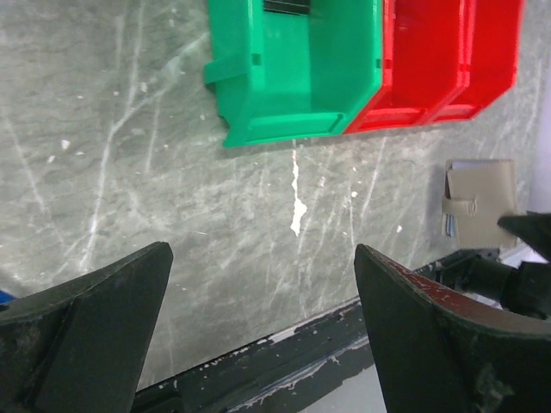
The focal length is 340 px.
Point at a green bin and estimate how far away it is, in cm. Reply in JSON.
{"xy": [294, 77], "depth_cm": 31.5}
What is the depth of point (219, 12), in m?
0.24
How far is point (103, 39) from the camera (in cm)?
22.6
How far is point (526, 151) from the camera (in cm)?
63.8
